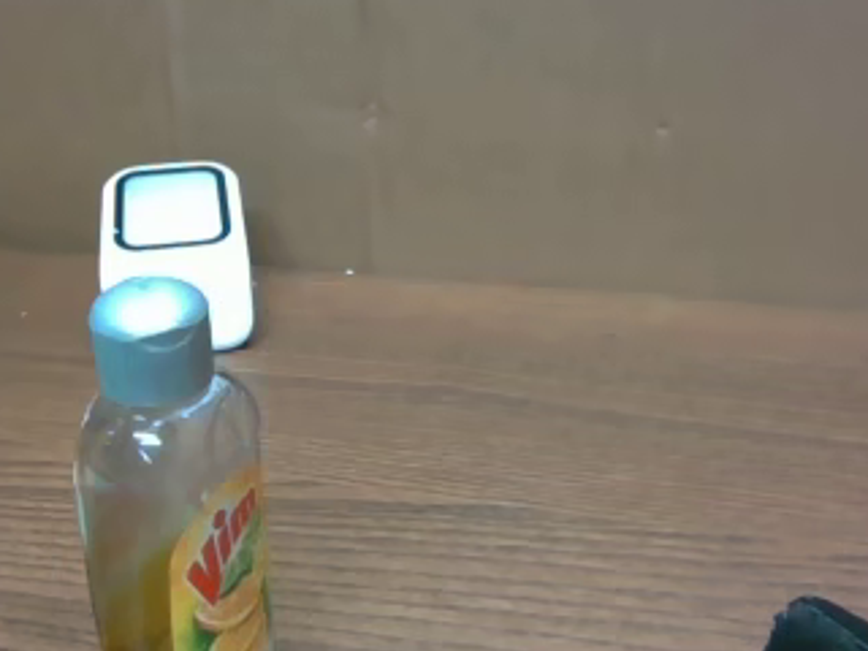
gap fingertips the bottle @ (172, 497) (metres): 0.15
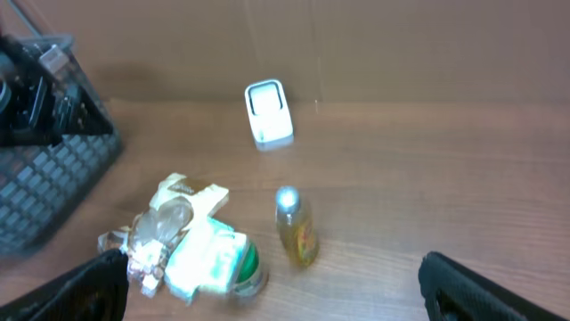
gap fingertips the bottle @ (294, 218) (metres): 0.28
